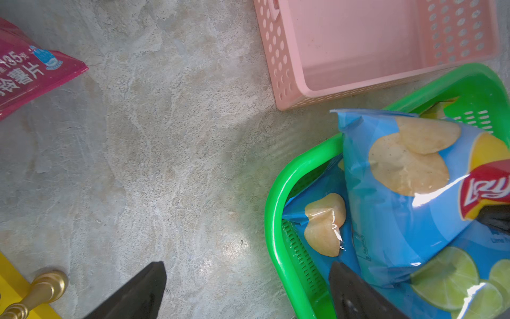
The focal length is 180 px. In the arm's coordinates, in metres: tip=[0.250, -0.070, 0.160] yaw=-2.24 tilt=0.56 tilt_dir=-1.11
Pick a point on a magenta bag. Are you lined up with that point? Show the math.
Magenta bag: pixel (36, 70)
Where the gripper would land: (220, 209)
Offset right in the picture ≈ -0.165 m
Offset up in the picture ≈ 0.132 m
Picture right, in the arm's axes = (cos(yaw), sin(yaw)) = (cos(-2.24), sin(-2.24)) = (-0.620, -0.784)
Picture up, in the arm's axes = (-sin(yaw), cos(yaw)) = (0.784, -0.620)
Move = offset right × picture right + offset up × picture up = -0.165 × (-0.620, -0.784) + 0.132 × (0.784, -0.620) = (0.206, 0.048) m
New position = tip + move = (0.250, -0.070) + (0.206, 0.048) = (0.456, -0.022) m
Length of the move = √(0.206² + 0.048²) = 0.212 m
Lined up (within 0.02 m)? 0.212 ≥ 0.02, so no
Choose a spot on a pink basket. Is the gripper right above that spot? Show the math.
Pink basket: pixel (342, 48)
Where the gripper would land: (220, 209)
Offset right in the picture ≈ 0.188 m
Offset up in the picture ≈ 0.228 m
Picture right, in the arm's axes = (cos(yaw), sin(yaw)) = (cos(-2.24), sin(-2.24)) = (-0.620, -0.784)
Picture up, in the arm's axes = (-sin(yaw), cos(yaw)) = (0.784, -0.620)
Move = offset right × picture right + offset up × picture up = 0.188 × (-0.620, -0.784) + 0.228 × (0.784, -0.620) = (0.062, -0.289) m
New position = tip + move = (0.250, -0.070) + (0.062, -0.289) = (0.312, -0.359) m
Length of the move = √(0.062² + (-0.289)²) = 0.296 m
Lined up (within 0.02 m)? 0.296 ≥ 0.02, so no
